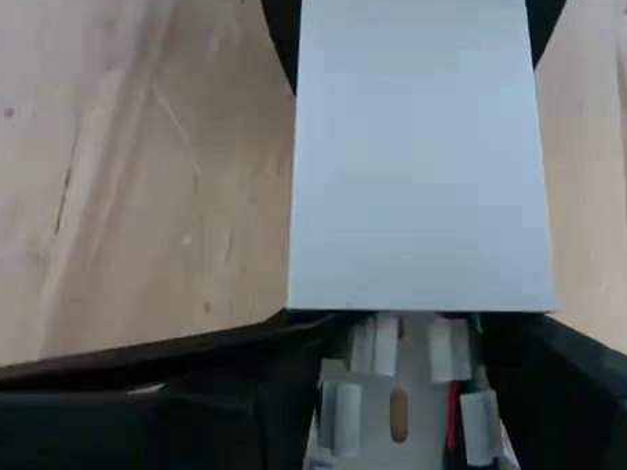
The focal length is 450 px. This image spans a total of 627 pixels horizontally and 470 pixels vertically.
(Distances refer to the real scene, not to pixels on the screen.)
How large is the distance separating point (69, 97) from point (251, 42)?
0.063m

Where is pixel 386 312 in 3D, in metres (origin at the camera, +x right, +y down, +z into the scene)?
(0.015, 0.016, 0.089)

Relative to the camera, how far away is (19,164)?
0.144 meters

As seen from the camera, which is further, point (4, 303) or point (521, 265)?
point (4, 303)

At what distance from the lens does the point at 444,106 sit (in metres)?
0.097

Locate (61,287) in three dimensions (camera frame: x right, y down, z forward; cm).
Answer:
(-7.3, 1.5, 13.5)

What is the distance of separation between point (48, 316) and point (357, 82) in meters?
0.108

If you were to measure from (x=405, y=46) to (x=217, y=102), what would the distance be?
75 millimetres

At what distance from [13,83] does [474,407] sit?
167mm

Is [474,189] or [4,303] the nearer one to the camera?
[474,189]

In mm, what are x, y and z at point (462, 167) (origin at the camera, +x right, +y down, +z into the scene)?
(32, -14, 93)

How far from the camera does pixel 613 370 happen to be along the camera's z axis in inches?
2.45

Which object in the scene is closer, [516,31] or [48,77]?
[516,31]

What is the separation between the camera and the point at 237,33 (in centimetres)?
16.2

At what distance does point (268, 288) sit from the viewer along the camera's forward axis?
138 millimetres

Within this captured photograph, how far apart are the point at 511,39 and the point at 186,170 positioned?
102 millimetres

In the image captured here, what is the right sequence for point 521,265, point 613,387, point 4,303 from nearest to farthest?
point 613,387 → point 521,265 → point 4,303

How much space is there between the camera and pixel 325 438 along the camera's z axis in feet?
0.297

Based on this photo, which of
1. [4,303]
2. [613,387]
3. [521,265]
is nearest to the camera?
[613,387]

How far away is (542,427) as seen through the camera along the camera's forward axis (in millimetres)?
66

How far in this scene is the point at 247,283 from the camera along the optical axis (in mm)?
138

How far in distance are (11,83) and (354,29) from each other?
0.385 feet

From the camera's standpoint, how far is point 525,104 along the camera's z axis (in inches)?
3.78
